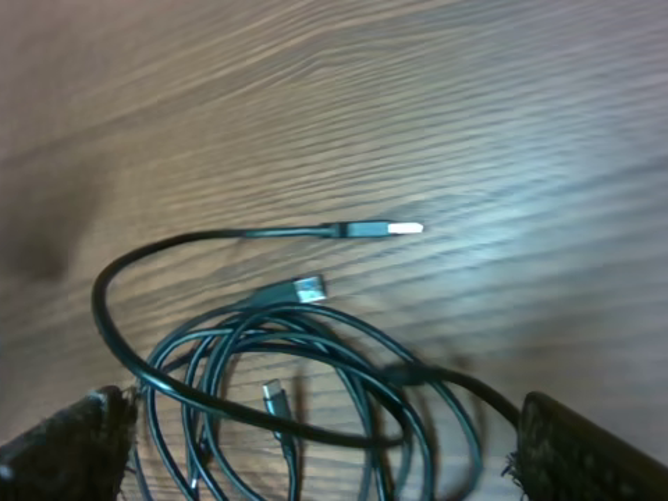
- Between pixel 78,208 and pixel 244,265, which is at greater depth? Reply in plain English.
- For pixel 78,208 versus pixel 244,265, the deeper object is pixel 78,208.
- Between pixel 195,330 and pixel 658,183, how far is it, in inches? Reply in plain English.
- The distance from pixel 658,183 to pixel 195,330 is 9.4 in.
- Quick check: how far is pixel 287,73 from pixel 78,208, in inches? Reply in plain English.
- The distance of pixel 287,73 from pixel 78,208 is about 6.9 in.
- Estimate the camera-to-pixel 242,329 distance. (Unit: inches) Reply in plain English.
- Pixel 242,329 is at a depth of 9.6 in.
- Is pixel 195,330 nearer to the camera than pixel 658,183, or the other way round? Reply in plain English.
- Of pixel 658,183 and pixel 195,330, nearest the camera position is pixel 658,183.
